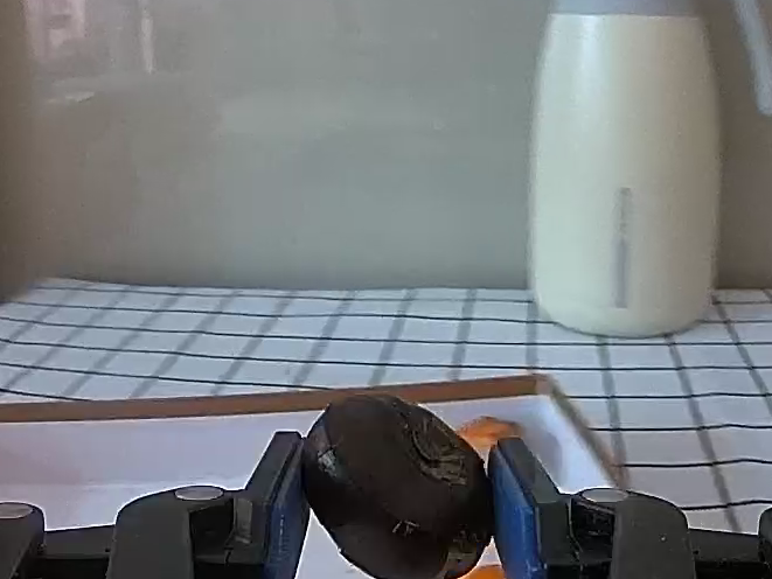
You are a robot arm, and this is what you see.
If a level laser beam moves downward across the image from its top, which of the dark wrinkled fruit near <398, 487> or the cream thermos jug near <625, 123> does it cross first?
the cream thermos jug
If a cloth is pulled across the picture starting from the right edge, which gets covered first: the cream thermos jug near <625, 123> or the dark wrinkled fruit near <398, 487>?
the cream thermos jug
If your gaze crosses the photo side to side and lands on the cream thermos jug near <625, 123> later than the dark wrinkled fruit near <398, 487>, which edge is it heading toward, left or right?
right
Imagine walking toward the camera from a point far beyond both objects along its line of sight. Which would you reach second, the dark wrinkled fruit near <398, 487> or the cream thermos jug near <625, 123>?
the dark wrinkled fruit
